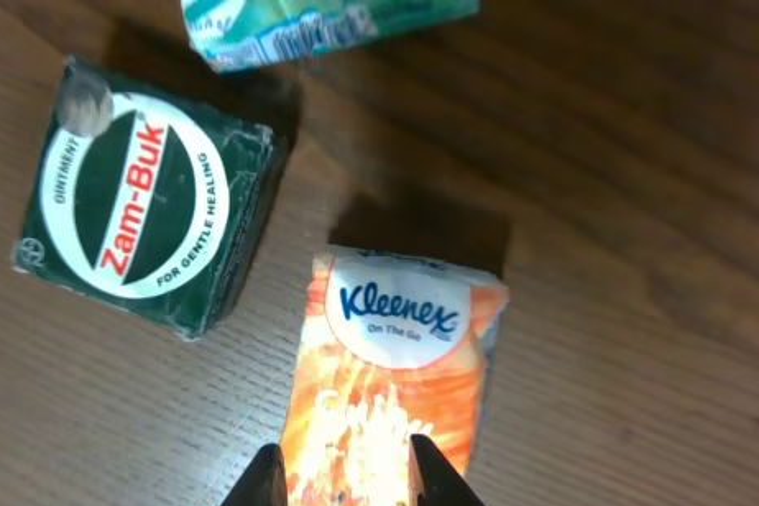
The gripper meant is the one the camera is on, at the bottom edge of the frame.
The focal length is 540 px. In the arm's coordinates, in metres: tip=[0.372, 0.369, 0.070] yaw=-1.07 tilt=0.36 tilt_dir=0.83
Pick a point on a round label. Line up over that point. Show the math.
Round label: at (99, 255)
Where the gripper would land: (354, 413)
Gap right in the picture ≈ -0.073 m
Gap up in the picture ≈ 0.040 m
Picture right, in the arm's axes = (cos(yaw), sin(yaw)) = (cos(-1.07), sin(-1.07)) = (0.480, -0.877)
Picture up, in the arm's axes = (-sin(yaw), cos(yaw)) = (0.877, 0.480)
Move = gap right × picture right + gap up × picture up = -0.073 × (0.480, -0.877) + 0.040 × (0.877, 0.480) = (0.000, 0.083) m
Goal = tip + move = (0.372, 0.369) + (0.000, 0.083) = (0.372, 0.452) m
Length of the move = √(0.000² + 0.083²) = 0.083 m
Lined up to begin with (within 0.02 m)? 0.083 ≥ 0.02, so no
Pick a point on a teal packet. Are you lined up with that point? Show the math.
Teal packet: at (248, 33)
Where the gripper would land: (354, 413)
Gap right in the picture ≈ -0.026 m
Gap up in the picture ≈ 0.095 m
Picture right, in the arm's axes = (cos(yaw), sin(yaw)) = (cos(-1.07), sin(-1.07)) = (0.480, -0.877)
Picture up, in the arm's axes = (-sin(yaw), cos(yaw)) = (0.877, 0.480)
Move = gap right × picture right + gap up × picture up = -0.026 × (0.480, -0.877) + 0.095 × (0.877, 0.480) = (0.071, 0.068) m
Goal = tip + move = (0.372, 0.369) + (0.071, 0.068) = (0.443, 0.437) m
Length of the move = √(0.071² + 0.068²) = 0.098 m
Lined up (within 0.02 m)? 0.098 ≥ 0.02, so no
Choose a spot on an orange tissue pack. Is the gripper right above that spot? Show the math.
Orange tissue pack: at (401, 311)
Where the gripper would land: (354, 413)
Gap right in the picture ≈ 0.012 m
Gap up in the picture ≈ 0.026 m
Picture right, in the arm's axes = (cos(yaw), sin(yaw)) = (cos(-1.07), sin(-1.07)) = (0.480, -0.877)
Picture up, in the arm's axes = (-sin(yaw), cos(yaw)) = (0.877, 0.480)
Move = gap right × picture right + gap up × picture up = 0.012 × (0.480, -0.877) + 0.026 × (0.877, 0.480) = (0.029, 0.002) m
Goal = tip + move = (0.372, 0.369) + (0.029, 0.002) = (0.401, 0.371) m
Length of the move = √(0.029² + 0.002²) = 0.029 m
Lined up (within 0.02 m)? 0.029 ≥ 0.02, so no
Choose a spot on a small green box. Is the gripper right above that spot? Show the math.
Small green box: at (158, 178)
Where the gripper would land: (354, 413)
Gap right in the picture ≈ -0.054 m
Gap up in the picture ≈ 0.062 m
Picture right, in the arm's axes = (cos(yaw), sin(yaw)) = (cos(-1.07), sin(-1.07)) = (0.480, -0.877)
Picture up, in the arm's axes = (-sin(yaw), cos(yaw)) = (0.877, 0.480)
Move = gap right × picture right + gap up × picture up = -0.054 × (0.480, -0.877) + 0.062 × (0.877, 0.480) = (0.028, 0.077) m
Goal = tip + move = (0.372, 0.369) + (0.028, 0.077) = (0.400, 0.446) m
Length of the move = √(0.028² + 0.077²) = 0.082 m
Lined up (within 0.02 m)? 0.082 ≥ 0.02, so no
